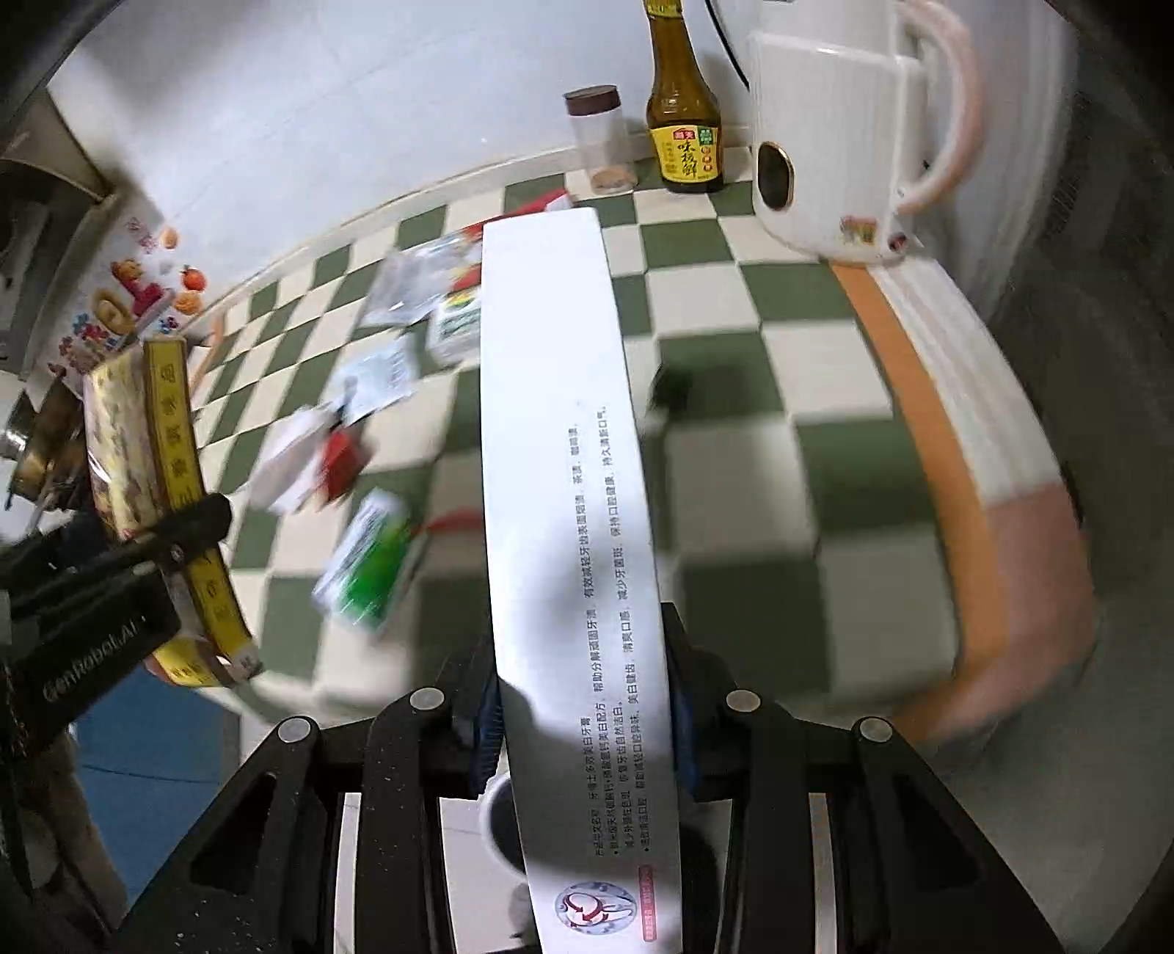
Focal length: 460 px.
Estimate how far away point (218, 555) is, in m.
0.129
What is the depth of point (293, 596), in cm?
25.0
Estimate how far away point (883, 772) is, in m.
0.054
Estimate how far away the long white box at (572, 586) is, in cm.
9.8
